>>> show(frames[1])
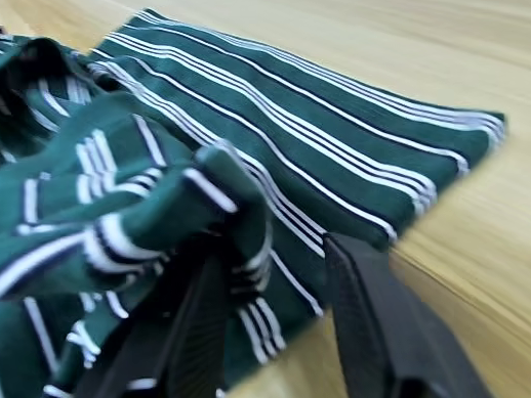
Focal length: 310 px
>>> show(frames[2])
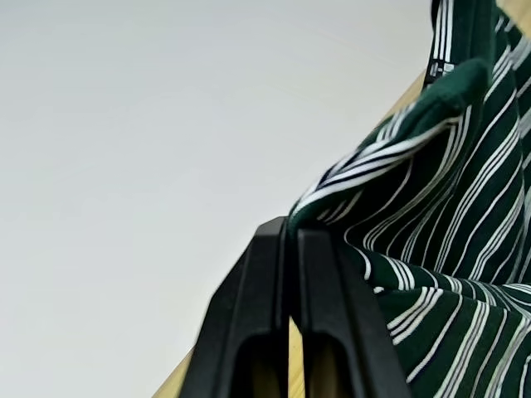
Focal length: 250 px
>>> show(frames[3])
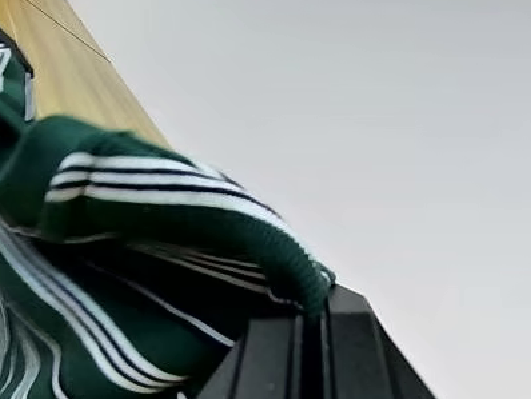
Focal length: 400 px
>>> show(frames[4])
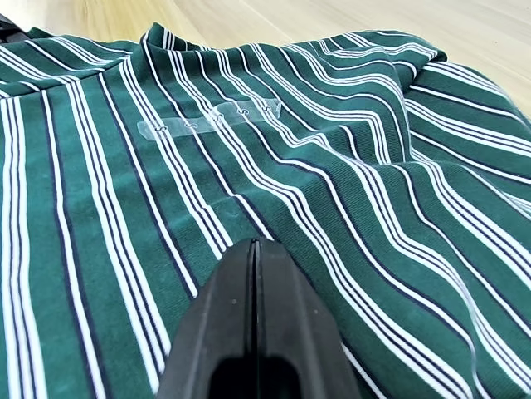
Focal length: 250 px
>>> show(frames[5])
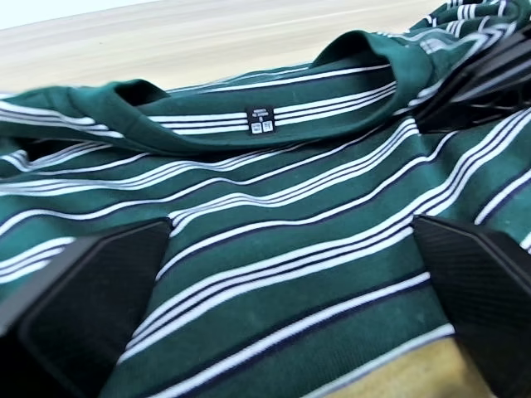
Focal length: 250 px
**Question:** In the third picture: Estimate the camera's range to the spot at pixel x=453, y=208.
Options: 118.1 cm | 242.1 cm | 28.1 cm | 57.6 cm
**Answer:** 57.6 cm

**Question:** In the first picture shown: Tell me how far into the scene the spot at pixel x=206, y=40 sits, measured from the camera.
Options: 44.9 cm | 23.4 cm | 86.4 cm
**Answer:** 23.4 cm

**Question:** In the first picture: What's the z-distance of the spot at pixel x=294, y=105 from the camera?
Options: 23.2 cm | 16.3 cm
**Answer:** 16.3 cm

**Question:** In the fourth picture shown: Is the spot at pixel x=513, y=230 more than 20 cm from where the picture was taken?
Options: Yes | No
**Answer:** No

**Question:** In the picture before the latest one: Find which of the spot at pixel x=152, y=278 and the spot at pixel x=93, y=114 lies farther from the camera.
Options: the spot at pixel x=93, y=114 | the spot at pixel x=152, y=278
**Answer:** the spot at pixel x=93, y=114

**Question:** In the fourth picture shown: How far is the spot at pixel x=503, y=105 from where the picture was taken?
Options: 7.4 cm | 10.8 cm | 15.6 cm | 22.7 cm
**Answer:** 15.6 cm

